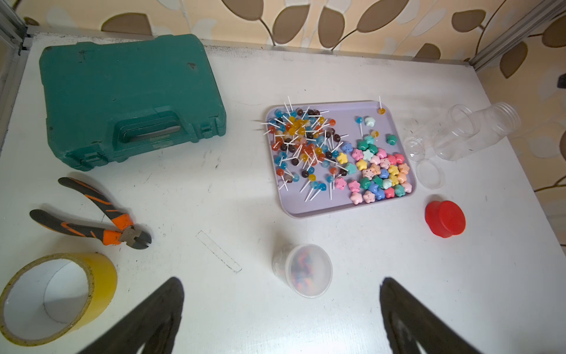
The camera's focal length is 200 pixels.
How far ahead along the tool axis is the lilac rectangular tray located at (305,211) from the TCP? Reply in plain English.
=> 23.9 centimeters forward.
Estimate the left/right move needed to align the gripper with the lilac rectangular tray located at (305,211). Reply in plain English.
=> About 4.4 centimeters to the right.
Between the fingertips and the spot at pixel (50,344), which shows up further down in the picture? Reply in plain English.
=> The spot at pixel (50,344) is further down in the picture.
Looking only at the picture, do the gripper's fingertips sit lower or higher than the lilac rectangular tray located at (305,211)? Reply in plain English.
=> In the picture, the gripper's fingertips appear lower than the lilac rectangular tray located at (305,211).
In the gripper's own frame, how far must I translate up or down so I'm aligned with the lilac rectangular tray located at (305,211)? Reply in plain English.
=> Shift 13.4 centimeters down.
